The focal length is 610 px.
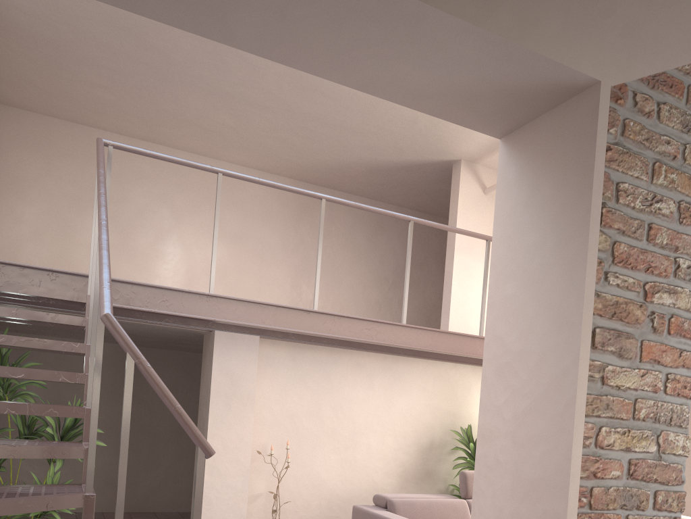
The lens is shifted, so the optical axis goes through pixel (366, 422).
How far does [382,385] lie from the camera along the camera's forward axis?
6252mm

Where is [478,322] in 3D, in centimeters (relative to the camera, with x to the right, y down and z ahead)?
(127, -113, 688)

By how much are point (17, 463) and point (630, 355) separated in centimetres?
709

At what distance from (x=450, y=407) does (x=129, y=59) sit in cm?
439

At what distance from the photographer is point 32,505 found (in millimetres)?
2460

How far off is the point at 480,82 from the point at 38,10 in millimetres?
4739

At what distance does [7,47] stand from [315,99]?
2.62 meters

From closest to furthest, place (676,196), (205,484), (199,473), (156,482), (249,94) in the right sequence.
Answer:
(676,196)
(199,473)
(205,484)
(249,94)
(156,482)

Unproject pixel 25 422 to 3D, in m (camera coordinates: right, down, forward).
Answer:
(-2.68, -0.01, 4.82)

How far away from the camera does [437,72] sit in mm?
1515

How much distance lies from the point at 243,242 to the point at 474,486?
628 centimetres

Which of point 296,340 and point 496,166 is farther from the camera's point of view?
point 496,166

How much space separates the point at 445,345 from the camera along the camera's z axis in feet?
18.8

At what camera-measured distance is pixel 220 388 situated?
5328 mm

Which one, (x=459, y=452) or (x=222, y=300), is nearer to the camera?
(x=222, y=300)

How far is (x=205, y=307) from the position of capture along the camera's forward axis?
473cm

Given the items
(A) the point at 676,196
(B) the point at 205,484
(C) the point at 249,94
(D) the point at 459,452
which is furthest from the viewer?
(D) the point at 459,452

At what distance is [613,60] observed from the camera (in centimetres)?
151

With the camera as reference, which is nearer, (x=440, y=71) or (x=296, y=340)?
(x=440, y=71)

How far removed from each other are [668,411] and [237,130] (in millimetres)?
6014

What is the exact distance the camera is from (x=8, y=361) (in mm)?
4861

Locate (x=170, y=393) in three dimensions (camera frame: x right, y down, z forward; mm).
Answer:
(-813, -122, 2540)

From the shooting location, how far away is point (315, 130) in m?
6.27
